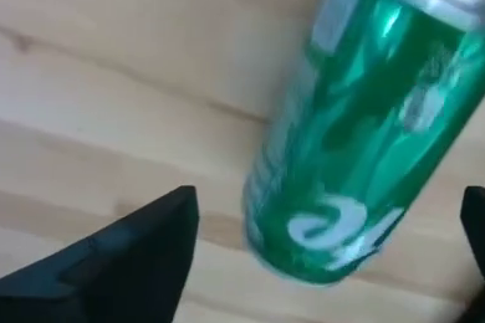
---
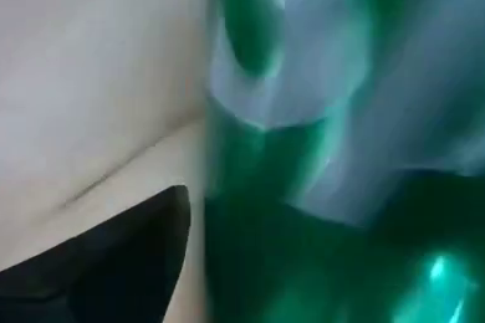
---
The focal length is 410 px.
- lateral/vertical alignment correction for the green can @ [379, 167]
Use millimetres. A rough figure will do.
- Right 10 mm, up 9 mm.
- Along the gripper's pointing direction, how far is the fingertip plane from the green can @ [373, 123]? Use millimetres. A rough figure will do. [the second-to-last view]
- Around 21 mm.
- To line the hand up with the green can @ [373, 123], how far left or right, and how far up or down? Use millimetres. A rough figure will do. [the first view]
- Right 10 mm, up 17 mm.
